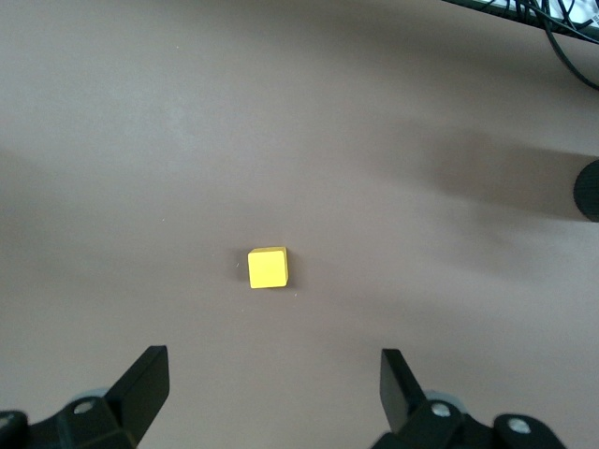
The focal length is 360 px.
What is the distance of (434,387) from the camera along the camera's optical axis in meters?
0.55

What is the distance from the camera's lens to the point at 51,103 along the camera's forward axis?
0.54 metres

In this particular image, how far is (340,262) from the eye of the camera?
54.3 cm

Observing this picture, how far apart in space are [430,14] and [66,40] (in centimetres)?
53.3

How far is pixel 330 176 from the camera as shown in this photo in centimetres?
53.4

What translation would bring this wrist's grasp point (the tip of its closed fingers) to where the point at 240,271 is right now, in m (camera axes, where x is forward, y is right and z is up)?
(0.384, -0.082, -0.009)

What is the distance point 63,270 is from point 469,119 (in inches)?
25.70

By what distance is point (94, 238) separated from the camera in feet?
1.80

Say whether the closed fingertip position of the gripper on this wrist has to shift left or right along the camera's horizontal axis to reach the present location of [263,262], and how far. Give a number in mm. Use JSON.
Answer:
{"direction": "left", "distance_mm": 41}

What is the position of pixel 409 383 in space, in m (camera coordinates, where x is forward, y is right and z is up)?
(0.118, 0.035, -0.052)

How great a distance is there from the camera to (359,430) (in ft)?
1.84

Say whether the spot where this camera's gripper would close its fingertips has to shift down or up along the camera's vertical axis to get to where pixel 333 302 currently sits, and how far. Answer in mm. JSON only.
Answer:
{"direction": "down", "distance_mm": 56}

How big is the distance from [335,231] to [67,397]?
1.634 ft

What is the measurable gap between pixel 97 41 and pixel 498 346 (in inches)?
29.63

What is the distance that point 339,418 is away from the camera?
55.9cm

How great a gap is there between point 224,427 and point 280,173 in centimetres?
40.6

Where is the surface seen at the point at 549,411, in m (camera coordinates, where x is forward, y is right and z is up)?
(0.549, 0.379, -0.284)

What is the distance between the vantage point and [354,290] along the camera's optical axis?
54.5 cm

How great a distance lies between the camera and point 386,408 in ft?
0.46

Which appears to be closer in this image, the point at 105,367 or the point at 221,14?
the point at 221,14

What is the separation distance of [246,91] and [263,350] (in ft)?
1.28

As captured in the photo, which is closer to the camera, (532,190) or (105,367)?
(532,190)

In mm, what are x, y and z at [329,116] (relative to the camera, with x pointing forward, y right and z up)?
(528, 41, 160)

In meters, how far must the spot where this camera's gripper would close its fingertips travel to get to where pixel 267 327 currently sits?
0.40
